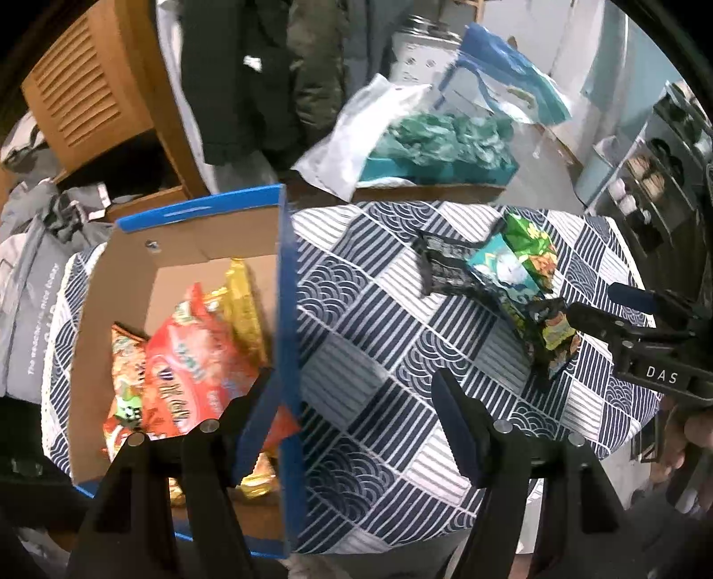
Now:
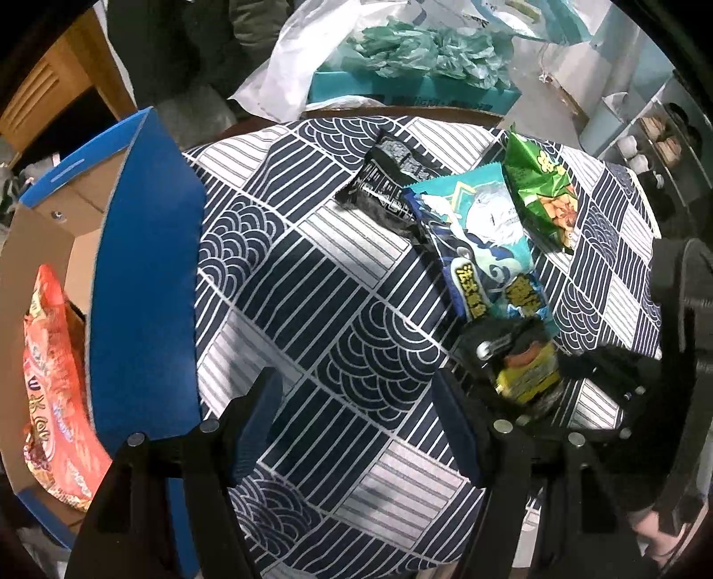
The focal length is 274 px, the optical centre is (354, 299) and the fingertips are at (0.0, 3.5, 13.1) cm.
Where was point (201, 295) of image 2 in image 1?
[304, 323]
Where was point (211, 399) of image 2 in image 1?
[312, 397]
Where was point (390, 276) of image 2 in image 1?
[435, 314]
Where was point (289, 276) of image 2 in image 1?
[374, 313]
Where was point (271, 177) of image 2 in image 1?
[354, 245]
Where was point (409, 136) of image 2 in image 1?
[441, 218]
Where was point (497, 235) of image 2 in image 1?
[514, 279]
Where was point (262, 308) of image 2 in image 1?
[356, 333]
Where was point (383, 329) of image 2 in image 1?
[432, 347]
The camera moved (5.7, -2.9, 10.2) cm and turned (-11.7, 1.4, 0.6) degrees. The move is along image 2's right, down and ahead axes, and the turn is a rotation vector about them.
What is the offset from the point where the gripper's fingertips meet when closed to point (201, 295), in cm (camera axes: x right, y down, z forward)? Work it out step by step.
Same point in image 1: (304, 323)
Lens distortion: too large to triangulate
Depth ≈ 18.8 cm
Right of the camera ≈ -11.9 cm
Down from the camera ≈ -0.4 cm
Offset = (right, down, depth) − fingertips = (-11.9, -0.4, 18.8) − (0.0, 3.5, 13.1) = (-11.9, -3.9, 5.7) cm
Between the fingers? no
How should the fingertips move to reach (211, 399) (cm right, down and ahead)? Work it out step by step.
Same point in image 1: (312, 397)
Lens distortion: too large to triangulate
Depth ≈ 17.1 cm
Right of the camera ≈ -10.5 cm
Down from the camera ≈ 7.3 cm
Offset = (right, down, depth) − fingertips = (-10.5, 7.3, 17.1) − (0.0, 3.5, 13.1) = (-10.5, 3.8, 4.0) cm
Between the fingers? no
